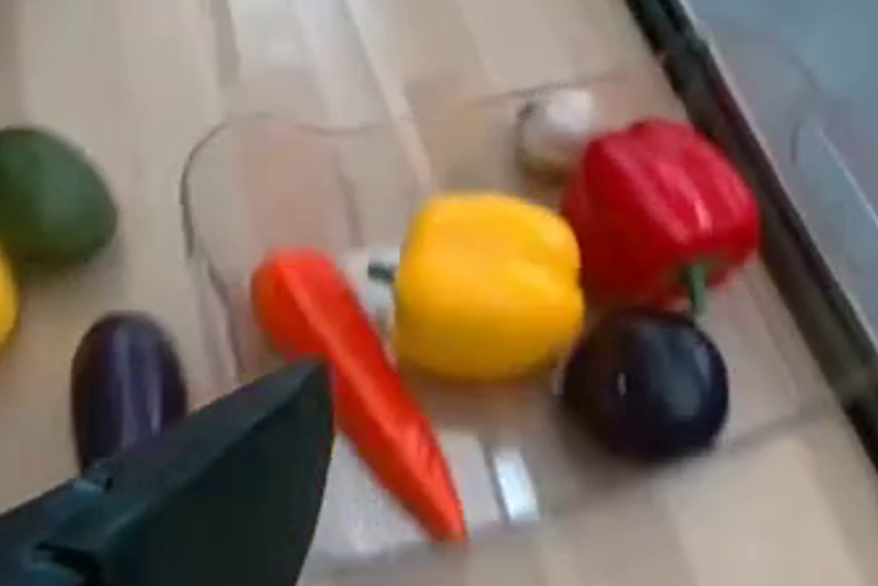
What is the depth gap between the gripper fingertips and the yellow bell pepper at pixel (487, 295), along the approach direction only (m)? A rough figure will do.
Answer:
Estimated 0.22 meters.
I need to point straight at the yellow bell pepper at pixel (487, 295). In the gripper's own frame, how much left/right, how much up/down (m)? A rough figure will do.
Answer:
Move 0.02 meters to the left and 0.07 meters down.
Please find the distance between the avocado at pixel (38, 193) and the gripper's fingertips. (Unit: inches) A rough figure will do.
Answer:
Around 13 inches to the avocado at pixel (38, 193).
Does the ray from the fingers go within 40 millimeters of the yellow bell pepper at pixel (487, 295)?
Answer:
No.
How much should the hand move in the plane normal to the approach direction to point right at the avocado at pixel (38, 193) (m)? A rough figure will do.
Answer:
The alignment correction needed for the avocado at pixel (38, 193) in the end effector's frame is 0.22 meters to the left and 0.04 meters down.
